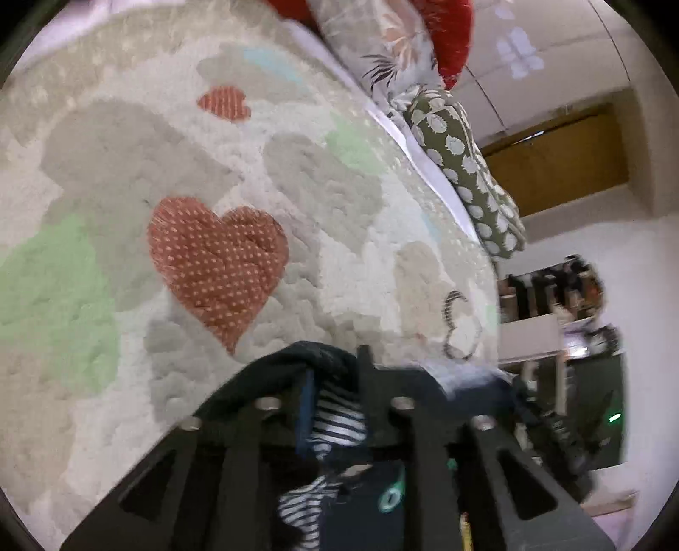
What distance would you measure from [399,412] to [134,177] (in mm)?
178

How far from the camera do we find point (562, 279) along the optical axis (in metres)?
1.501

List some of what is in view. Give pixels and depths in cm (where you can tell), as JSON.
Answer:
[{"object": "pants", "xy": [335, 420]}, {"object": "quilt", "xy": [212, 191], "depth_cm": 14.6}]

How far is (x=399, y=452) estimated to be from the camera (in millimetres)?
62

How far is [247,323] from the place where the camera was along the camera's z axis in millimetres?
146

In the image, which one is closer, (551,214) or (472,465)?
(472,465)

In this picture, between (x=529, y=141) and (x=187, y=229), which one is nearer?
(x=187, y=229)

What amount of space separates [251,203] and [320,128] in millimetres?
120

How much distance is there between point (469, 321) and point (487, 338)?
9.8 cm

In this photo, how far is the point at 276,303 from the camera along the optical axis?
162mm

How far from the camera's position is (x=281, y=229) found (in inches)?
6.93

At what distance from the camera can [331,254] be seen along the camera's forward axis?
0.202 meters

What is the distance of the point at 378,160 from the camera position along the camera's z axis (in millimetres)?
283

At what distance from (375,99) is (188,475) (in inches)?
18.46

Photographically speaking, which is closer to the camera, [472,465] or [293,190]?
[472,465]

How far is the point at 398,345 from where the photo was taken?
23.6cm

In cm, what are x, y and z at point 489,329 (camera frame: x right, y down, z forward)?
(28.6, 8.5, 42.6)

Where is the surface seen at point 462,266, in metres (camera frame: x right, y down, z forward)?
(0.206, -0.029, 0.394)
